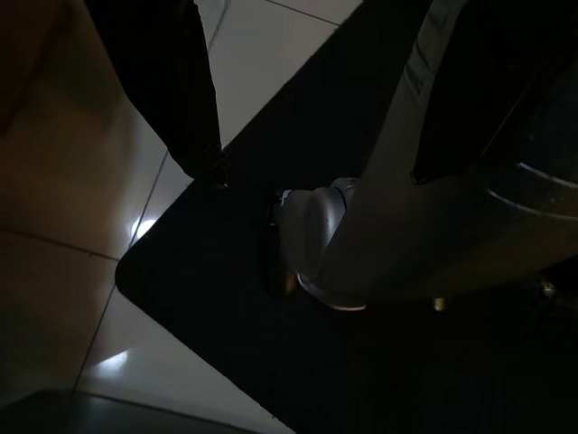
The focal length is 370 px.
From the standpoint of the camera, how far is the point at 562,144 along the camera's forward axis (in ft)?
0.23

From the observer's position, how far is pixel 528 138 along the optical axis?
7.3 cm

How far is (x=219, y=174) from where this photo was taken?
0.338 feet

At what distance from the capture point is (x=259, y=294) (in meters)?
0.58

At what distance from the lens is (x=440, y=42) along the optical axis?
85mm

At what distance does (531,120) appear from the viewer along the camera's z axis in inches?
2.70

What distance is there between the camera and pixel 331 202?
10.69 inches
